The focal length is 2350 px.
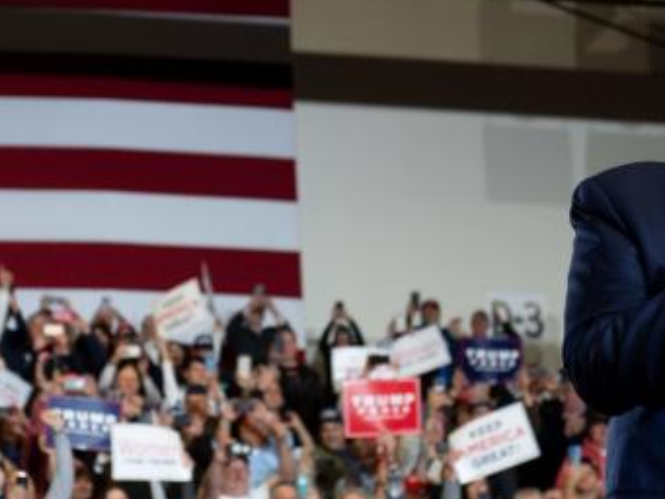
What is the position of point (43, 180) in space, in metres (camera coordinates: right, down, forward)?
(-2.12, -0.51, 17.25)

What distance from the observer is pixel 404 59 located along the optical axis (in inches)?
740

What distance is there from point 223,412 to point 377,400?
3.22 ft

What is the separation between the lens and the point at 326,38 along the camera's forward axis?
61.4 ft

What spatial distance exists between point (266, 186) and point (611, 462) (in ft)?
49.3

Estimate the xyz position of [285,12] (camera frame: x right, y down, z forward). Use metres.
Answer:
(-0.36, -1.80, 17.99)

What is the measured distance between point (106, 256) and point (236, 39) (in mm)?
2040

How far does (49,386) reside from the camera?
534 inches

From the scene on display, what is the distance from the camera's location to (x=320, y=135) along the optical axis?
1852 centimetres

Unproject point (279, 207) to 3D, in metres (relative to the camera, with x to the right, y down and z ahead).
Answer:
(-0.39, -0.31, 17.65)

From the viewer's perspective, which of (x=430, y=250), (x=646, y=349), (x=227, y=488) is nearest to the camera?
(x=646, y=349)

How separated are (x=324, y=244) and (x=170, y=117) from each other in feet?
5.23

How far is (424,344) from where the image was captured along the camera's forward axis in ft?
47.8

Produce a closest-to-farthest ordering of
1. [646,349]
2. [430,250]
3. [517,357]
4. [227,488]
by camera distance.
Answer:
[646,349], [227,488], [517,357], [430,250]

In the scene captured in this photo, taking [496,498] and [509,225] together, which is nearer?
[496,498]

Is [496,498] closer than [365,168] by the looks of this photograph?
Yes

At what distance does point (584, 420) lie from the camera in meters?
14.4

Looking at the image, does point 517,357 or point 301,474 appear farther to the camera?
point 517,357

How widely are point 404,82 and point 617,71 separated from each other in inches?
67.8

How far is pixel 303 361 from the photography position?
15.4 m

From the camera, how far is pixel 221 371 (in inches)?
606

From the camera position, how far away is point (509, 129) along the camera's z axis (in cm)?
1892

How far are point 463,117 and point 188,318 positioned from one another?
15.0ft
